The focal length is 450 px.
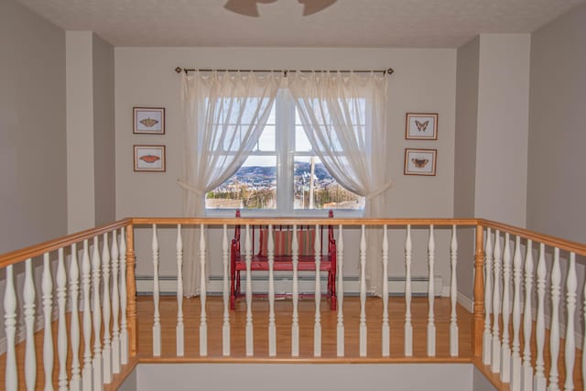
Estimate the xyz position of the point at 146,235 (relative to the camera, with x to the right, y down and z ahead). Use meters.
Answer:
(-1.63, 0.45, 4.94)

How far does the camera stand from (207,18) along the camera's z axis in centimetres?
390

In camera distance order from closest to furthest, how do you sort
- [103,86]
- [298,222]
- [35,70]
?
[298,222], [35,70], [103,86]

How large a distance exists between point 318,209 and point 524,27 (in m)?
2.64

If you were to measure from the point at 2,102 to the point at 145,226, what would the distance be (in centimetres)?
197

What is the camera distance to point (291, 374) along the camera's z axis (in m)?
3.14

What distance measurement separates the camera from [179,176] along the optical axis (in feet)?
16.0

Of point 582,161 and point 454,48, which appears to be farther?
point 454,48

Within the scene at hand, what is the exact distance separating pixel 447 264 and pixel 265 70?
9.55 feet

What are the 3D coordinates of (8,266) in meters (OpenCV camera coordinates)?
(-1.22, 0.31, 1.91)

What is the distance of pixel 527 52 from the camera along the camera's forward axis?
13.9ft

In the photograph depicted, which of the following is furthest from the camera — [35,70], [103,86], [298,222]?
[103,86]

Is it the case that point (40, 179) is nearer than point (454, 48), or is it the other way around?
point (40, 179)

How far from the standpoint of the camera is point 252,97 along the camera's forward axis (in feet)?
15.6

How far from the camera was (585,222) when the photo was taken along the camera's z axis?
11.1ft

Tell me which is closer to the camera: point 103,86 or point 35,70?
point 35,70

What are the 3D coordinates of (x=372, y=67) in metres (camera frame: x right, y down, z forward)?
(0.86, -1.39, 4.83)

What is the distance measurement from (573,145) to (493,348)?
5.85 ft

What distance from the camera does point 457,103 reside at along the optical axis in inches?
188

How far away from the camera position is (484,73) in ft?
14.0

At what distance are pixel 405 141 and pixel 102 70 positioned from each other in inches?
128

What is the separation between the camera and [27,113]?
366cm

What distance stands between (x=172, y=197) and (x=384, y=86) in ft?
8.50
